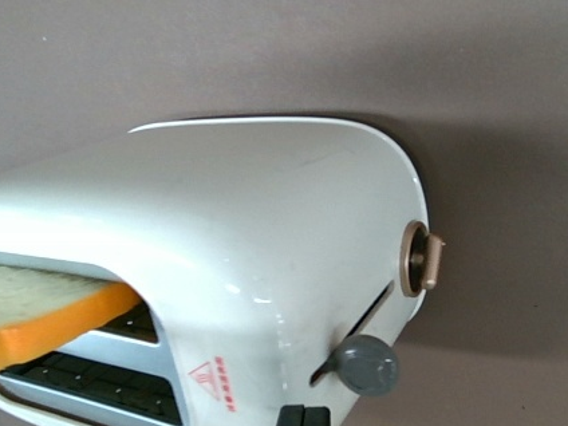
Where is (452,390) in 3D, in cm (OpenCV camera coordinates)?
(11.1, 11.7, 32.4)

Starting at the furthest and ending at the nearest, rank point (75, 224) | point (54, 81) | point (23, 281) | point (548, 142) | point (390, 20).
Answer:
point (54, 81)
point (390, 20)
point (548, 142)
point (23, 281)
point (75, 224)

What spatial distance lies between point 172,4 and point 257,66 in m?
0.070

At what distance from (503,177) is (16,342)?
0.759 feet

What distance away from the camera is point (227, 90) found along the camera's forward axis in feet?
1.106

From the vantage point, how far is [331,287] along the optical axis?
18.9cm

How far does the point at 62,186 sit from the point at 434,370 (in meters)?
0.244

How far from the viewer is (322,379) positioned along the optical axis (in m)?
0.185

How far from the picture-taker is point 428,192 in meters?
0.289

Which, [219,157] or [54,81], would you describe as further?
[54,81]

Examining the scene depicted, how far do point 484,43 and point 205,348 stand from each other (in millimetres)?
194

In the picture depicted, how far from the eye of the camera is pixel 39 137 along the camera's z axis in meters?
0.447

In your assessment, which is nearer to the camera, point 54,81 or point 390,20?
point 390,20

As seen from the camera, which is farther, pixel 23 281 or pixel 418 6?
pixel 418 6

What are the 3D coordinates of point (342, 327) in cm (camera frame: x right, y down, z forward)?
(2.2, 4.4, 19.5)

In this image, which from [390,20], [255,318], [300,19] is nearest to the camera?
[255,318]

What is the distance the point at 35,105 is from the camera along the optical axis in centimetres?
43.6

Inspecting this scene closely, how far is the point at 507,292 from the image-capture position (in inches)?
11.16

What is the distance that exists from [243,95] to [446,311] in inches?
7.27

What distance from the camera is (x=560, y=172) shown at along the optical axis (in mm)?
249

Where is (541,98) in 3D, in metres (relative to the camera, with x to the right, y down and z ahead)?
(0.126, -0.056, 0.243)

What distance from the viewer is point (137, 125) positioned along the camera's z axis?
1.267 ft

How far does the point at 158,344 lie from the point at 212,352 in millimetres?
34
